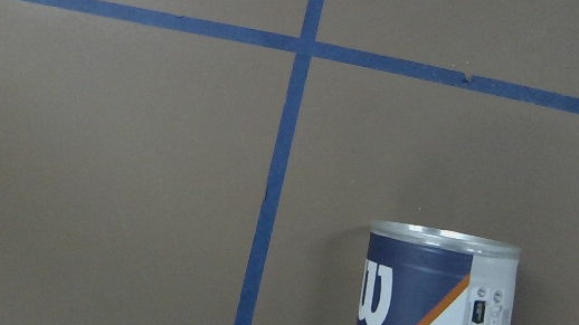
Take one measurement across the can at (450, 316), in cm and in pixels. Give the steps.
Real span ≈ 7.1 cm
Opposite edges: (359, 304), (509, 324)
Span in pixels = √((509 − 359)² + (324 − 304)²) = 151 px
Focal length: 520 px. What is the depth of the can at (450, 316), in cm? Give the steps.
Depth = focal length × real span / span in pixels = 520 × 7.1 / 151 = 24.5 cm
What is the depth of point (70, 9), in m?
0.335
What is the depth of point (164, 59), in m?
0.330
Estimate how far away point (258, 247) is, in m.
0.315
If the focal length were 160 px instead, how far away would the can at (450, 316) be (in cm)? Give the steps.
Depth = focal length × real span / span in pixels = 160 × 7.1 / 151 = 7.5 cm
